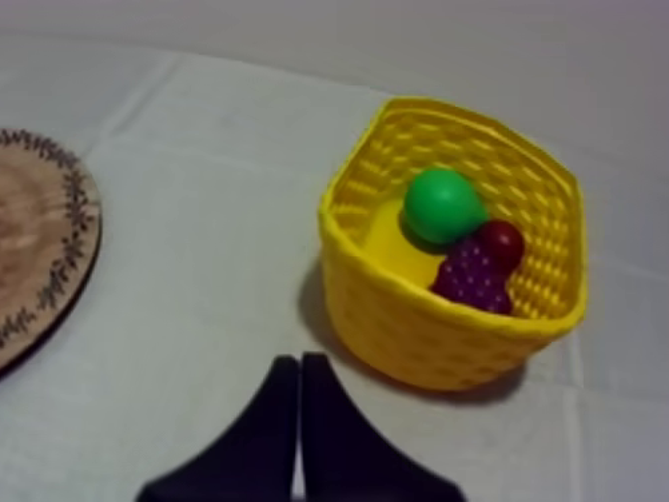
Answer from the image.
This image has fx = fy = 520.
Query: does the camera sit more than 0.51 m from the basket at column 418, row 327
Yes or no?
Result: No.
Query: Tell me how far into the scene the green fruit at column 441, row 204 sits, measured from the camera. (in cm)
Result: Roughly 41.9 cm.
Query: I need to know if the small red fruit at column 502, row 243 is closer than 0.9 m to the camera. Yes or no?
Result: Yes.
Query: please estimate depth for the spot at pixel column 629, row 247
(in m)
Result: Roughly 0.519 m.
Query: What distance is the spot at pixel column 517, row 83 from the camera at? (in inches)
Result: Roughly 24.1 in.
